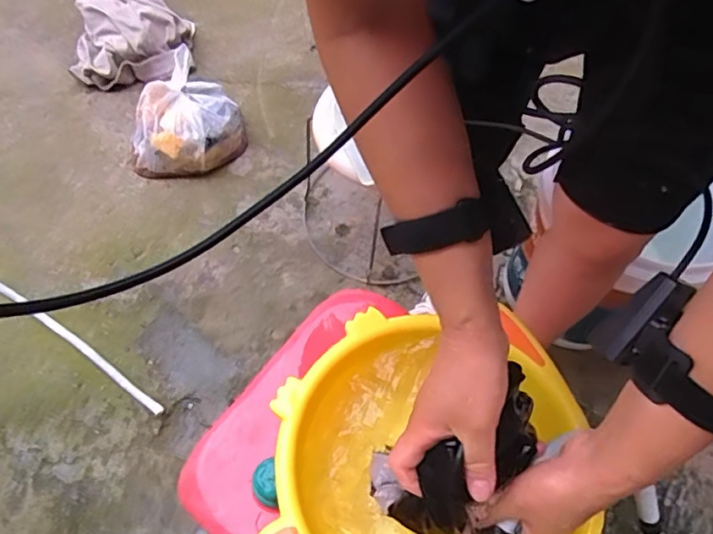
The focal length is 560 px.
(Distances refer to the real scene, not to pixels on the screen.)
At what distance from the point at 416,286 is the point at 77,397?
0.69 meters

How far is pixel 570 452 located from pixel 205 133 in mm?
1031

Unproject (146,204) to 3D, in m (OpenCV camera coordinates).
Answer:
(-0.470, -0.139, 1.221)

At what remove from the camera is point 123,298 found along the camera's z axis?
1.13 m

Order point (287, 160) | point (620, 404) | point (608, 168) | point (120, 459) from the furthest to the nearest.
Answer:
point (287, 160) > point (120, 459) > point (608, 168) > point (620, 404)

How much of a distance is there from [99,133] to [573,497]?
128.9 cm

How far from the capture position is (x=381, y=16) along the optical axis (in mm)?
326

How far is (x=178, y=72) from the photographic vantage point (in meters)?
1.27

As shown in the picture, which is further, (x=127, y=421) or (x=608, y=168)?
(x=127, y=421)

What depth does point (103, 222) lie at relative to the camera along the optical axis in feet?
3.97

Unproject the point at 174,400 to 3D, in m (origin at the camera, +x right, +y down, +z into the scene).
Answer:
(-0.344, 0.252, 1.025)

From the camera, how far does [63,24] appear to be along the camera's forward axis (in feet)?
4.87

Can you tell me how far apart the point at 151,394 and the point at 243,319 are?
0.23 meters

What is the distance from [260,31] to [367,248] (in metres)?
0.74

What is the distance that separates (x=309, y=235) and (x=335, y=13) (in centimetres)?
89.7

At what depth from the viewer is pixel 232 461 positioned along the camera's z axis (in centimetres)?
52.1

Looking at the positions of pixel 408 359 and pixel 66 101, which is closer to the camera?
pixel 408 359

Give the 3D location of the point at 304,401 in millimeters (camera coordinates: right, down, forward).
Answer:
(-45, 118, 480)

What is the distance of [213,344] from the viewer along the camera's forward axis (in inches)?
42.79

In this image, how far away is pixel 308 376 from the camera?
19.23 inches

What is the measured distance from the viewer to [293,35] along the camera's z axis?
1475 millimetres

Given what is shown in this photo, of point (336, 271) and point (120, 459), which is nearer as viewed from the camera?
point (120, 459)

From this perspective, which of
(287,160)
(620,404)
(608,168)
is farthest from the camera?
(287,160)
